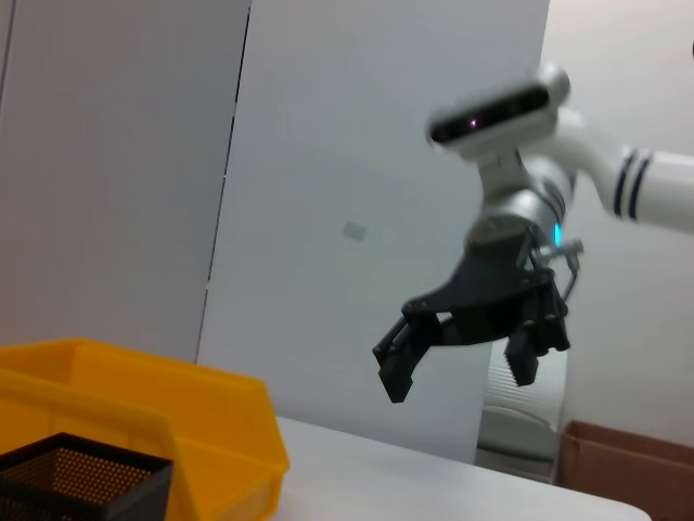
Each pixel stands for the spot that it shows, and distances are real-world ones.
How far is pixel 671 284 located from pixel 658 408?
20.71 inches

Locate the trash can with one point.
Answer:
(142, 403)

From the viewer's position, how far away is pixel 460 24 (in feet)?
2.892

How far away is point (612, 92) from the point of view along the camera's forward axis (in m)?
2.577

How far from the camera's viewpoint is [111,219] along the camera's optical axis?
0.716 m

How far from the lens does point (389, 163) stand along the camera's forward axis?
0.897 m

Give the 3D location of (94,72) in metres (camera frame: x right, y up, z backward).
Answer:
(-0.241, 0.189, -0.658)

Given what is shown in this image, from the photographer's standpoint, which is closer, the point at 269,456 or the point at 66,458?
the point at 66,458

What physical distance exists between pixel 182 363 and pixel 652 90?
2490 millimetres

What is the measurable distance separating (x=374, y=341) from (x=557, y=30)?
7.128 feet

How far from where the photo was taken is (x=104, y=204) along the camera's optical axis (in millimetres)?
702

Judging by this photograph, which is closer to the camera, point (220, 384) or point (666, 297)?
point (220, 384)

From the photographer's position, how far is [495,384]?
2830 millimetres

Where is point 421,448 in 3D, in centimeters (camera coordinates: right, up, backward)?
(10.9, -24.6, -88.3)

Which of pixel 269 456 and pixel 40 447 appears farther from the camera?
pixel 269 456

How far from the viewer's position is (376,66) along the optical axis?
90.4 centimetres

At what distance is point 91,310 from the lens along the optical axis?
707 mm

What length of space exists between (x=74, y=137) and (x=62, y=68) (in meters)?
0.064
